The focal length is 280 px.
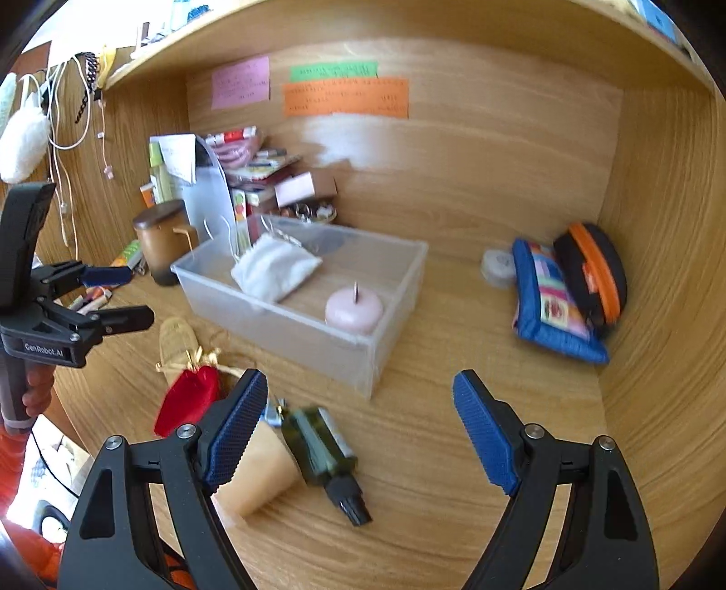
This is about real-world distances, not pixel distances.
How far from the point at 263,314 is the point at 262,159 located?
0.29 m

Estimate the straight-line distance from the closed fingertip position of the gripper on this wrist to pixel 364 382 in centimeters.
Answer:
10.6

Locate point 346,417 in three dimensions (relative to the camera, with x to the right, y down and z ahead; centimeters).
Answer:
(-1.1, 9.8, 22.5)

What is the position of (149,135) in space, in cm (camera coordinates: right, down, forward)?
(-40.2, -31.8, 35.2)

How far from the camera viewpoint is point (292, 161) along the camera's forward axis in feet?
1.34

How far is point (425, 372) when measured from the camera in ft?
0.86

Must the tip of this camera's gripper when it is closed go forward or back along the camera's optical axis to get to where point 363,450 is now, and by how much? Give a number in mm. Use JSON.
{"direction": "forward", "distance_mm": 71}

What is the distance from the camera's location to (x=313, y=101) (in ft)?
1.16

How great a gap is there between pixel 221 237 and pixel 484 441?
36.2 cm

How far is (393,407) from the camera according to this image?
0.23 meters

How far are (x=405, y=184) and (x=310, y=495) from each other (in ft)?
1.33

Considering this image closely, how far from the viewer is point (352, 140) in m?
0.38

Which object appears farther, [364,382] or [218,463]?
[364,382]

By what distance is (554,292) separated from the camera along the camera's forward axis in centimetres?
25.9

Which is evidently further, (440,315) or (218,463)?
(440,315)

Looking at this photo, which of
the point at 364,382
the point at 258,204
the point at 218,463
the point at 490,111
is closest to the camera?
the point at 218,463

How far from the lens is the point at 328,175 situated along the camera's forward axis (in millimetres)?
414

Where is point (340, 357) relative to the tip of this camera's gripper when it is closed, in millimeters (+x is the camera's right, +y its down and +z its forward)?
(-16, 8, 91)

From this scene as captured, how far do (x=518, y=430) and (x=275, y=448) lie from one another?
13.8cm

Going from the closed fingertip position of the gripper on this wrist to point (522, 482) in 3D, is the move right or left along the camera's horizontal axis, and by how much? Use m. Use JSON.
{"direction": "right", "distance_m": 0.040}

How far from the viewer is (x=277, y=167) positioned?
37.1cm

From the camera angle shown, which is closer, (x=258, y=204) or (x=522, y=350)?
(x=522, y=350)

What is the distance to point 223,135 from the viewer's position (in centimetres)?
36.5

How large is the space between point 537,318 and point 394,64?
1.224ft

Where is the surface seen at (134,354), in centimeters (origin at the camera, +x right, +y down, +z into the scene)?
(-27.2, 6.3, 25.6)

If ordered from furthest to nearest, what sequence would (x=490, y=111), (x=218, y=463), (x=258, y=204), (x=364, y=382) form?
(x=258, y=204) > (x=490, y=111) > (x=364, y=382) > (x=218, y=463)

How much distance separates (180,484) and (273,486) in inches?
4.56
